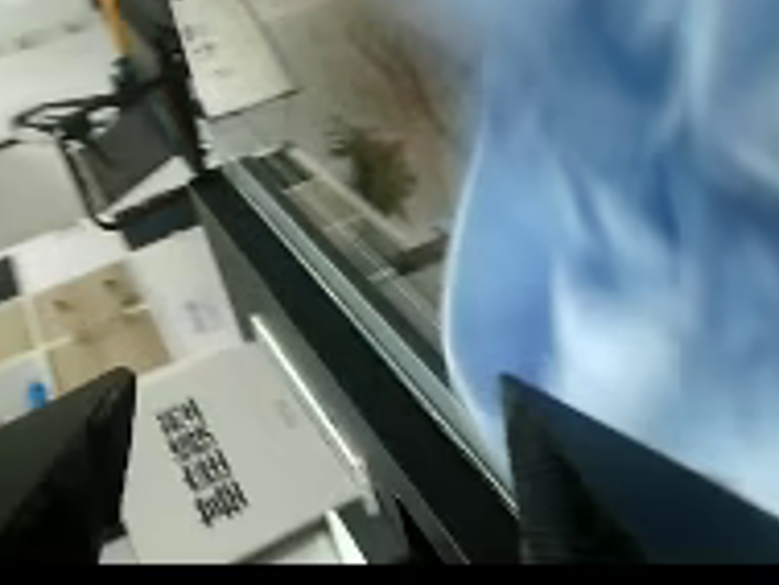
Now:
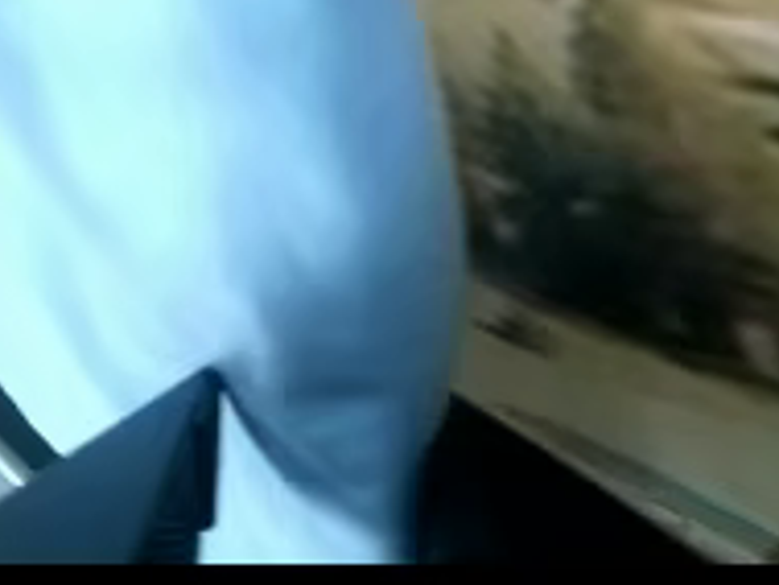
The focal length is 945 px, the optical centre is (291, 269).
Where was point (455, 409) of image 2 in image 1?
on the gripper
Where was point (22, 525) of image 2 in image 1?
on the gripper
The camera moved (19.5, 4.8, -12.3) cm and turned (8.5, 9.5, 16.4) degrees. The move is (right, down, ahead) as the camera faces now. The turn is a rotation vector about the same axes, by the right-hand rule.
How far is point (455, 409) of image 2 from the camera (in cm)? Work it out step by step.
In image 1: it moves with the camera, so can't triangulate
Depth by eye ≈ 14.6 cm
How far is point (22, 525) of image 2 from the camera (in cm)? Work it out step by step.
In image 1: it moves with the camera, so can't triangulate
Depth by eye ≈ 10.5 cm
